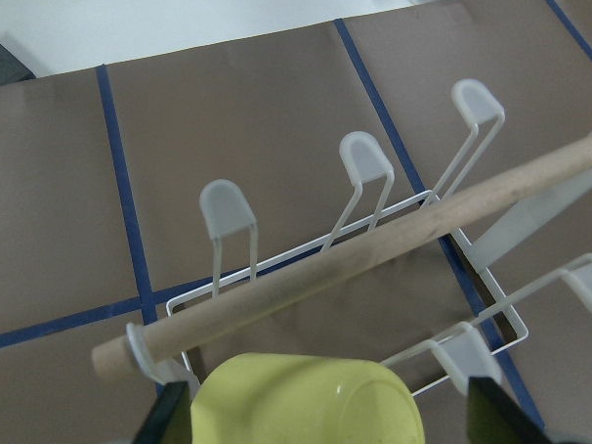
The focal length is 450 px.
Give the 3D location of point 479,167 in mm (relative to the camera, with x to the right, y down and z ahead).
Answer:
(163, -48, 405)

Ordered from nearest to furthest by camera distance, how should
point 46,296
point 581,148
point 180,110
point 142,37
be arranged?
point 581,148
point 46,296
point 180,110
point 142,37

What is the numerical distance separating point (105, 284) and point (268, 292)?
0.737 feet

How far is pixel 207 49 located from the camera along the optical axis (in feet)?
1.488

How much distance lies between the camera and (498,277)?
0.360 meters

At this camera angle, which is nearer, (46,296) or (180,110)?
(46,296)

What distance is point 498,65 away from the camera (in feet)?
1.519

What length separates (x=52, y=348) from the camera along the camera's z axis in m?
0.320

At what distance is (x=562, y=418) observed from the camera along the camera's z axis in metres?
0.315

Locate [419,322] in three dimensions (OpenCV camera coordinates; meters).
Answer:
(0.092, 0.075, 0.340)

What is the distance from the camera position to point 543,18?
49.7cm

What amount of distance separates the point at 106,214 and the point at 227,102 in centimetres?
15.0

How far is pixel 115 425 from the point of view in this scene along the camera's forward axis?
0.986ft

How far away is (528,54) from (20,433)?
55.4 cm

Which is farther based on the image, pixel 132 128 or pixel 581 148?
pixel 132 128

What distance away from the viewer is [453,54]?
46.6 cm

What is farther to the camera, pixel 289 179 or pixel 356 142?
pixel 289 179

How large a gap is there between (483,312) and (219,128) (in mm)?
269

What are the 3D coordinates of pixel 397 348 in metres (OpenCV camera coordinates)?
(0.073, 0.092, 0.330)

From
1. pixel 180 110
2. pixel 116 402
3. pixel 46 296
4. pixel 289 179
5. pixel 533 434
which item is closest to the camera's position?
pixel 533 434

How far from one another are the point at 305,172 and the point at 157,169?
0.127 meters

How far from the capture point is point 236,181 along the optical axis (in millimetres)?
388

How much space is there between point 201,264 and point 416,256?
170 mm
